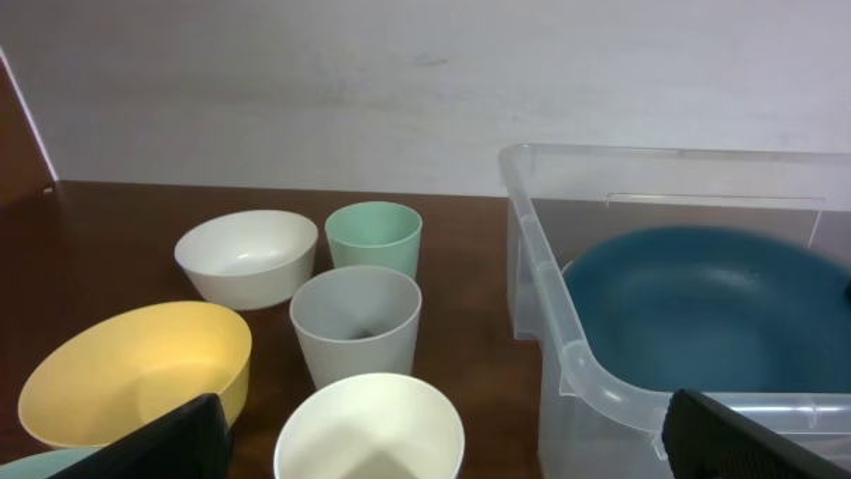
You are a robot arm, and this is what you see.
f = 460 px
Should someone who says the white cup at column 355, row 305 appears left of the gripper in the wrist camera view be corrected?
no
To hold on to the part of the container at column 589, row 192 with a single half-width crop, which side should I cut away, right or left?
left
